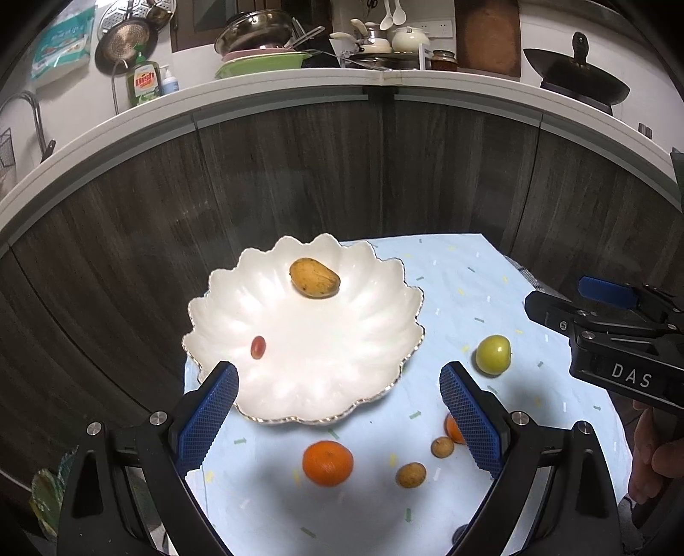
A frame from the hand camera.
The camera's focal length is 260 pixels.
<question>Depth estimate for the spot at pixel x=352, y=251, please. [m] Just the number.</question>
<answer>0.384</answer>
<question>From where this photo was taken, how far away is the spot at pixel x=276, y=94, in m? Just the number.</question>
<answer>0.371</answer>
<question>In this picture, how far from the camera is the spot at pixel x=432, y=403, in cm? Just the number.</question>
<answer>26.2</answer>
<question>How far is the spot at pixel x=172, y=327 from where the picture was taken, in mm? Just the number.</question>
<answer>469</answer>
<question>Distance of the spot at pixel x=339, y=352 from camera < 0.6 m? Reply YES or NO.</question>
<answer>YES.</answer>
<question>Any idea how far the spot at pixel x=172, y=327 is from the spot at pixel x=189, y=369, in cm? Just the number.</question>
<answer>22.5</answer>
